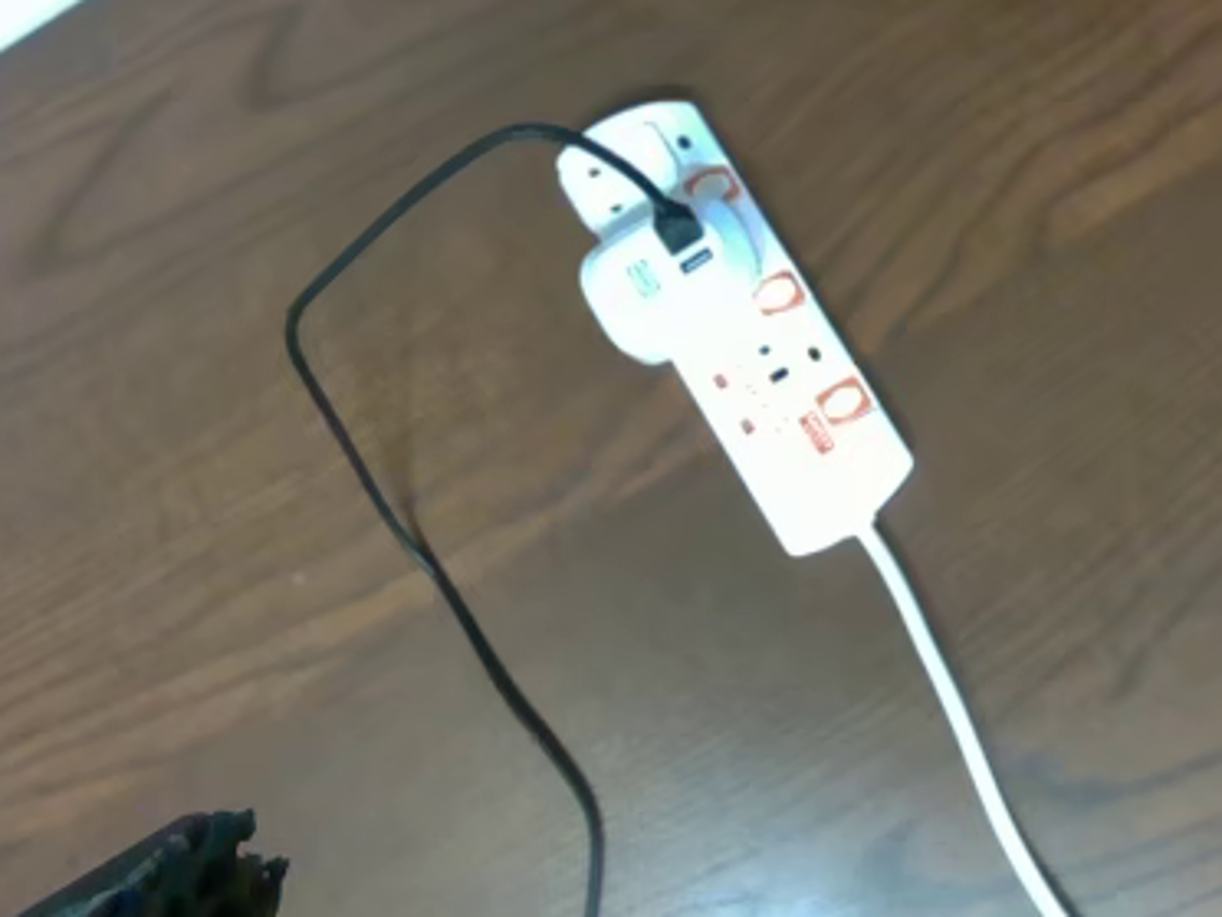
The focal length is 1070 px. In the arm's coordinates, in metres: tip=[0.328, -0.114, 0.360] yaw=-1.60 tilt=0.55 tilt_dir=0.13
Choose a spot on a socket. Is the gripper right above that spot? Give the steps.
Socket: at (747, 353)
Spot straight below the gripper: (827, 655)
Offset right in the picture ≈ -0.033 m
Offset up in the picture ≈ 0.126 m
Picture right, in the arm's axes = (cos(yaw), sin(yaw)) = (cos(-1.60), sin(-1.60)) = (-0.029, -1.000)
Picture up, in the arm's axes = (-sin(yaw), cos(yaw)) = (1.000, -0.029)
Move = offset right · picture right + offset up · picture up = -0.033 · (-0.029, -1.000) + 0.126 · (1.000, -0.029) = (0.127, 0.029) m
New position = tip + move = (0.328, -0.114) + (0.127, 0.029) = (0.455, -0.085) m
Length of the move = √(0.127² + 0.029²) = 0.130 m
Lined up (within 0.02 m)? 0.130 ≥ 0.02, so no
